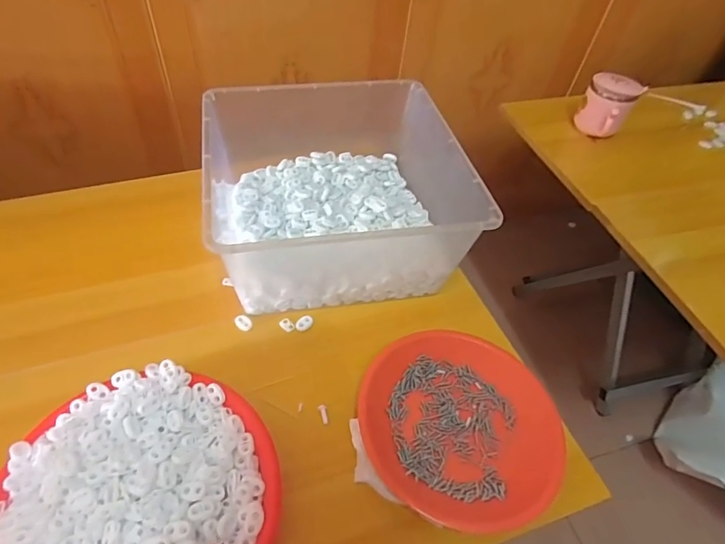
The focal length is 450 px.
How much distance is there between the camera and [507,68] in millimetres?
946

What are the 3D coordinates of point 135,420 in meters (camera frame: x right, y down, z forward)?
(-0.208, 0.136, 0.393)

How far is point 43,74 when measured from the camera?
0.670m

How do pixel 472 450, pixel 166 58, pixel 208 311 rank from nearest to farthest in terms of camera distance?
1. pixel 472 450
2. pixel 208 311
3. pixel 166 58

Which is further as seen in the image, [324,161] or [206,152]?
[324,161]

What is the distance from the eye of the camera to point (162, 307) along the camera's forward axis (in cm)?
53.5

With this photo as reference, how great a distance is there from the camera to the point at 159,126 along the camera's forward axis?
2.587 ft

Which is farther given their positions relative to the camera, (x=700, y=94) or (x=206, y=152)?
(x=700, y=94)

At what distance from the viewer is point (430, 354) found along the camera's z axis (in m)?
0.506

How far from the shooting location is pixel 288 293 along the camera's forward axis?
0.502 metres

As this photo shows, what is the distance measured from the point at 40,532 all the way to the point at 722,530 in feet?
3.583

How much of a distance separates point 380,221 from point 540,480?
13.32 inches

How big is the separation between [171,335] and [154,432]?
152mm

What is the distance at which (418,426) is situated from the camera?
0.455 meters

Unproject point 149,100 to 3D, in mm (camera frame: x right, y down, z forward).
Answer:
(-373, -300, 752)

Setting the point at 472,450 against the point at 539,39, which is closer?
the point at 472,450

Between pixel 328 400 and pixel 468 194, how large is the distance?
0.276m

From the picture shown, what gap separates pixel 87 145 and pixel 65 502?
0.650 m

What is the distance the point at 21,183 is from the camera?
2.492 ft

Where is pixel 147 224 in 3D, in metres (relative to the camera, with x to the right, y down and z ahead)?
(-0.300, -0.065, 0.597)

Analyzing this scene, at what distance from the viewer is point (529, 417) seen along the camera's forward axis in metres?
0.467

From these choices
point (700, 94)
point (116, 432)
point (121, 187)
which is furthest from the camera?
point (700, 94)

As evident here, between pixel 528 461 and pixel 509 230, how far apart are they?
2.492 feet
